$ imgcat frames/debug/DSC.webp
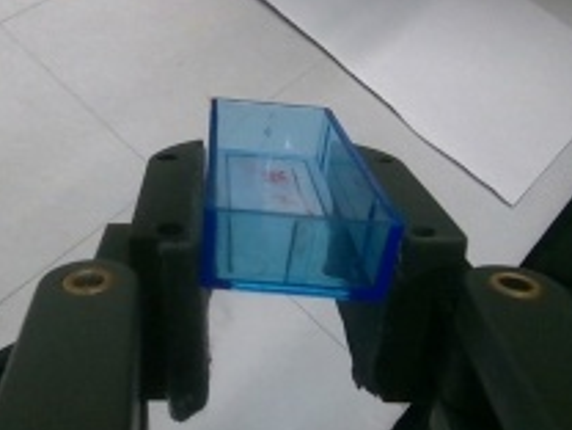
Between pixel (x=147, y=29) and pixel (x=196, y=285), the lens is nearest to pixel (x=196, y=285).
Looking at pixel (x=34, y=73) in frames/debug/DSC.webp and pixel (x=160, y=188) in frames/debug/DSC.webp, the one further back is pixel (x=34, y=73) in frames/debug/DSC.webp.
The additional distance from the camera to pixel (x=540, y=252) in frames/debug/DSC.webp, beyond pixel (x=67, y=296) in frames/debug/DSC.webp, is 17.5 cm.
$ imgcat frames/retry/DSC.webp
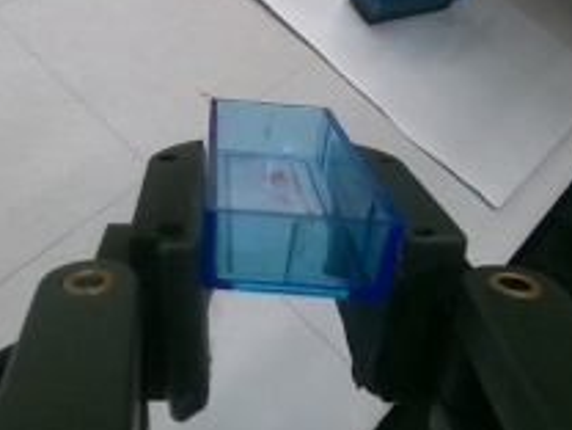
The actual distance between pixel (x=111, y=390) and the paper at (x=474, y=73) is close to 24.9 cm.
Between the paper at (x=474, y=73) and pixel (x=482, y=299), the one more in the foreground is pixel (x=482, y=299).
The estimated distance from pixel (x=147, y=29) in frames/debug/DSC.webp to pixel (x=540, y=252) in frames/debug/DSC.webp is 18.0 cm.
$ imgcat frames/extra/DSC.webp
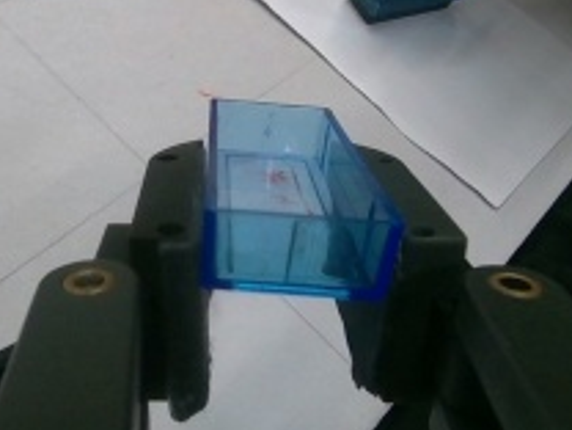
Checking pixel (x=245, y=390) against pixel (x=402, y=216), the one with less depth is pixel (x=402, y=216).
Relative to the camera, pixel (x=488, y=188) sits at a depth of 24.1 cm.
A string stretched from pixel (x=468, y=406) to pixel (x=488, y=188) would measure 16.8 cm.
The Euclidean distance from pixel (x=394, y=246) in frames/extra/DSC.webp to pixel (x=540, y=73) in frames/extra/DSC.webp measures 22.8 cm.
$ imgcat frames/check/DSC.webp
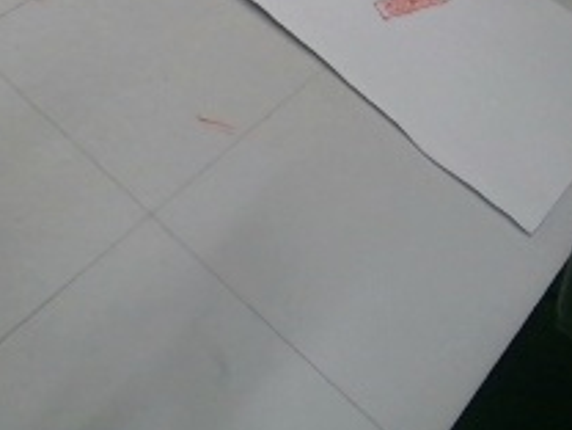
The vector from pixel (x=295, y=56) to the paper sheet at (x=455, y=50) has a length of 6.6 cm.
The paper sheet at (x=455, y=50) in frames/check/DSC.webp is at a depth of 24.8 cm.
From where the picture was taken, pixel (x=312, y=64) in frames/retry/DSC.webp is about 24.9 cm away.
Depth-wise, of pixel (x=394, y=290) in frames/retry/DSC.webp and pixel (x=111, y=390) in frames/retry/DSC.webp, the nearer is pixel (x=111, y=390) in frames/retry/DSC.webp.
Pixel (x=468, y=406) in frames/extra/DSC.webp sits 8.5 cm from the camera.
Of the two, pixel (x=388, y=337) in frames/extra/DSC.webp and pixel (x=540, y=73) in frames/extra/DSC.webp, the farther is pixel (x=540, y=73) in frames/extra/DSC.webp.
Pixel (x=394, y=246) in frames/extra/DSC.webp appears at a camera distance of 9.1 cm.
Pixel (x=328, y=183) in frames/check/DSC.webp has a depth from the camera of 20.4 cm.
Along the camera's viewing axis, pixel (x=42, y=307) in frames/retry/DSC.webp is 7.1 cm out.
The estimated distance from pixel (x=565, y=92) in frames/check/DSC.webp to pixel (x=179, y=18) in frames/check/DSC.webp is 15.5 cm.
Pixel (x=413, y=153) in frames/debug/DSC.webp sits 23.6 cm from the camera.
